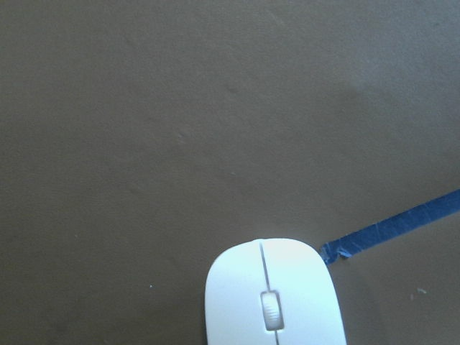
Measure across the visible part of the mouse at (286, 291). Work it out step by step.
Real size: about 5.4 cm
Edge pixels: (205, 291), (335, 291)
Size in the image = 335 - 205 = 130 px
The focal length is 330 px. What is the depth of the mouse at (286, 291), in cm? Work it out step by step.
Distance = focal length * real size / size in the image = 330 * 5.4 / 130 = 13.7 cm
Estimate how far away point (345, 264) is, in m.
0.160
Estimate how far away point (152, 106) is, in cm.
16.1
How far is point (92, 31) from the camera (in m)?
0.162
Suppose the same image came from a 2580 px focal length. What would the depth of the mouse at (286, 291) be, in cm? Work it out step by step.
Distance = focal length * real size / size in the image = 2580 * 5.4 / 130 = 107.2 cm
